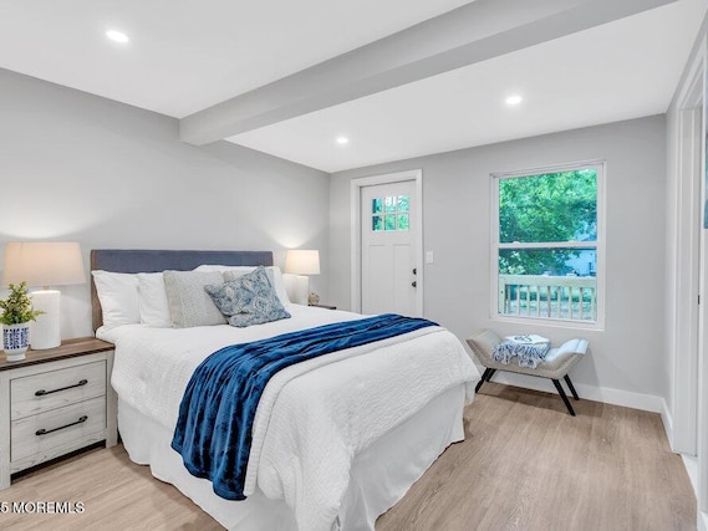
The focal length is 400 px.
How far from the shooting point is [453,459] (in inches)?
94.7

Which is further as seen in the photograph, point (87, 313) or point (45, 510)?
point (87, 313)

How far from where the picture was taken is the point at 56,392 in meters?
2.33

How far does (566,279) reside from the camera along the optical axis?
3.60m

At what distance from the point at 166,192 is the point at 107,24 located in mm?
1505

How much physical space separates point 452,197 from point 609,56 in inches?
78.6

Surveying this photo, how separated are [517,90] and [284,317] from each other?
7.50 ft

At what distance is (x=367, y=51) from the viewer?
2.12 meters

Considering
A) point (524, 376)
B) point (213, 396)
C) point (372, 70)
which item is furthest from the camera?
point (524, 376)

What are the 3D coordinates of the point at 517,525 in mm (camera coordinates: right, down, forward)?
(752, 1198, 1821)

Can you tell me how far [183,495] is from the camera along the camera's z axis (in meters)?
2.06

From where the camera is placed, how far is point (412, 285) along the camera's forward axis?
4510mm

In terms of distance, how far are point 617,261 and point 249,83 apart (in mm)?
3178

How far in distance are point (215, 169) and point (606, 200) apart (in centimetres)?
347

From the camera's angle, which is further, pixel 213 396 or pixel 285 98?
pixel 285 98

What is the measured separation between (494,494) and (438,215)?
9.04ft

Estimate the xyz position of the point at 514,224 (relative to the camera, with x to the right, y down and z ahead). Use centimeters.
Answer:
(158, -40, 389)

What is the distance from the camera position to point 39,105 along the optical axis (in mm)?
2646

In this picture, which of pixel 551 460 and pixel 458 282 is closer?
pixel 551 460

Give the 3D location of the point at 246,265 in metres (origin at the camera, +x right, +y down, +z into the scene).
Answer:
(-1.05, 0.00, 3.91)

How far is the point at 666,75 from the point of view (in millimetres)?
2406

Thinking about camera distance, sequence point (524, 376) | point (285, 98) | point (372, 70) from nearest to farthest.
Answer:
point (372, 70) < point (285, 98) < point (524, 376)

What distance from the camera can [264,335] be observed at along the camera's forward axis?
246 cm
